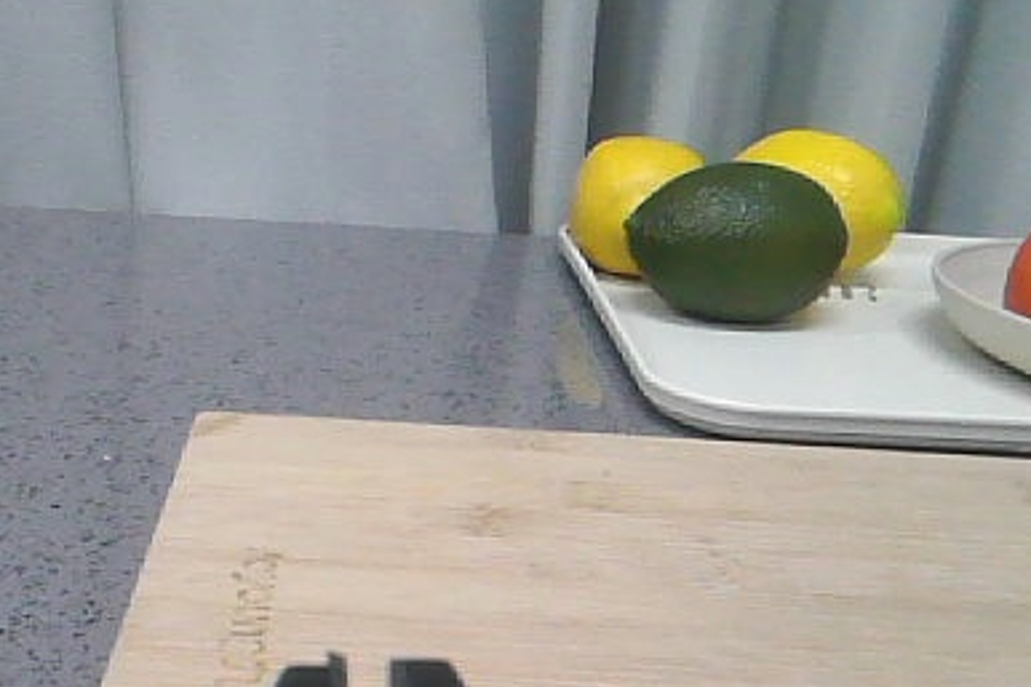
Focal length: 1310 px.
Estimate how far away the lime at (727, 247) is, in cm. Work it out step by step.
Real span ≈ 7.8 cm
Edge pixels: (644, 276), (836, 211)
Apparent span = sqrt((836 - 644)^2 + (276 - 211)^2) = 203 px
Distance = focal length * real span / apparent span = 1310 * 7.8 / 203 = 50.3 cm
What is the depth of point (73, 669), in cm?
28.5
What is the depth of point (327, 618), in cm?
28.2
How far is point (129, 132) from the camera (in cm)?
66.9
